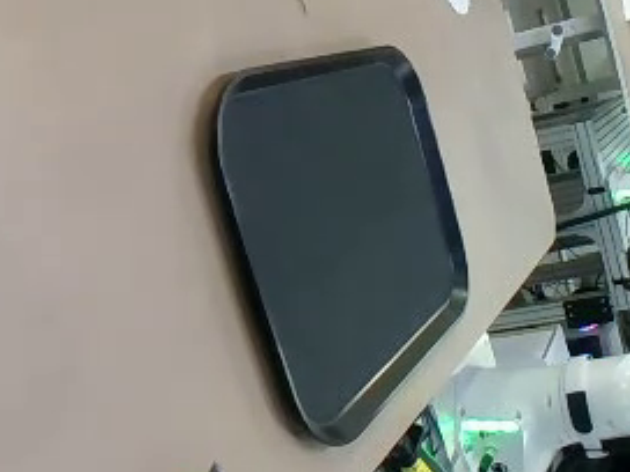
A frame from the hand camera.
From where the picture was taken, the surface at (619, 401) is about 996 millimeters away.
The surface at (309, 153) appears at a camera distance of 618 millimeters.
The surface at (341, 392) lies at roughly 602 millimeters from the camera.
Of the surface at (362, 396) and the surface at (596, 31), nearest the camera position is the surface at (362, 396).
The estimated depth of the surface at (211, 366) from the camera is 488 millimeters.
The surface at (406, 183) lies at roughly 754 millimeters from the camera.
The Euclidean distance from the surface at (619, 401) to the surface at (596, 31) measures 1651 millimeters.
